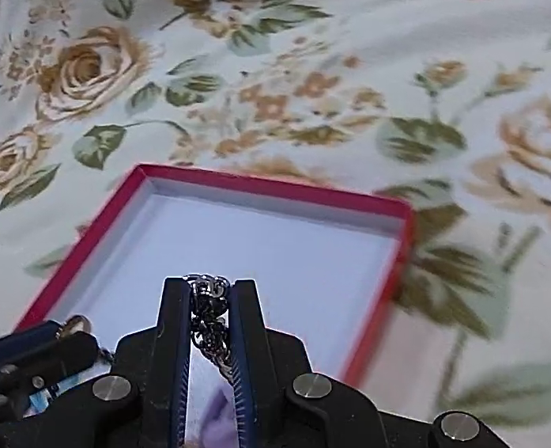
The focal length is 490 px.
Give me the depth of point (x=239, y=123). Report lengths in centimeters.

40.8

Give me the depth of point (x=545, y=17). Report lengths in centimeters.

31.7

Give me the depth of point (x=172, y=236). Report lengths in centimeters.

33.7

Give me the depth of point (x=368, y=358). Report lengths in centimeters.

23.8

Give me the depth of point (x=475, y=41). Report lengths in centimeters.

33.9

